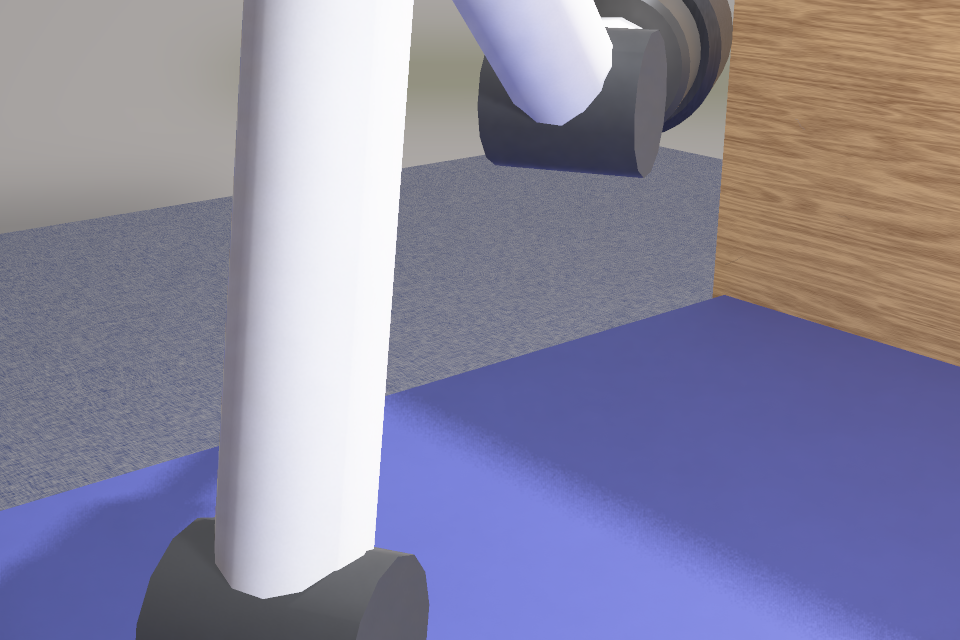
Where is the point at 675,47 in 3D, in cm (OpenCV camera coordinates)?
(8.2, -11.4, 53.4)

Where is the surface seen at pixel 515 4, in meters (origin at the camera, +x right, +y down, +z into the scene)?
(0.011, -0.098, 0.396)

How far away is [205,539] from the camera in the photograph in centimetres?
33.3

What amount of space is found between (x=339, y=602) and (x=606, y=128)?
213 mm

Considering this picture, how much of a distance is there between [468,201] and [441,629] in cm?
466.8

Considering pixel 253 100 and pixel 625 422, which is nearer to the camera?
pixel 253 100

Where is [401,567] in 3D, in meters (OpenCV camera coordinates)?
(-0.020, 0.064, 0.329)

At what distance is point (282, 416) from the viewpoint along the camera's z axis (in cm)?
30.9

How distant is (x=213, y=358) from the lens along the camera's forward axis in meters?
3.468

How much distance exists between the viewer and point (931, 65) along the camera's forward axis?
85.9cm

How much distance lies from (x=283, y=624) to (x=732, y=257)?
0.765 m

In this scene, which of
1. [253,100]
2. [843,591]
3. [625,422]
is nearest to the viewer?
[253,100]

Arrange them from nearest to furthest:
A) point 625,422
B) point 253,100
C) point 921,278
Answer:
point 253,100 → point 625,422 → point 921,278

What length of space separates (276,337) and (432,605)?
0.310 m

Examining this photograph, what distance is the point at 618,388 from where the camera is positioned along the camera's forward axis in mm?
843

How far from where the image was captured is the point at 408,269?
4.281 meters

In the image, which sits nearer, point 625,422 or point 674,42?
point 674,42

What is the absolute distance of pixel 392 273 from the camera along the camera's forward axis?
32.4cm

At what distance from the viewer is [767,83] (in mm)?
963

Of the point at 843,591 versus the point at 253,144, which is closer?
the point at 253,144

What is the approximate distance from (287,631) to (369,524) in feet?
0.113

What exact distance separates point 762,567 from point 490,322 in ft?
10.356

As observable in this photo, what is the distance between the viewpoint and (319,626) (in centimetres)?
30.9
